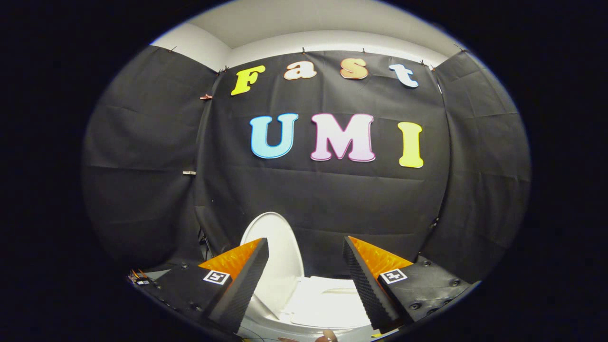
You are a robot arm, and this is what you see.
i need the depth for the cloth wall at (323, 199)
No need to be exact. Don't use digits. Ninety-two centimetres
need distance the cloth wall at (323, 199) to the surface at (308, 124)
No need to be exact. Don't use digits. Fifty-four centimetres
What's the camera's distance to the surface at (355, 191)? No need to be exact. Don't use digits. Eighty-seven centimetres
Estimate how far from the lens the surface at (284, 139) is. No need to be exact. Don't use digits. Ninety-three centimetres
What's the camera's distance to the surface at (301, 116)? No need to be exact. Don't use digits. Ninety centimetres
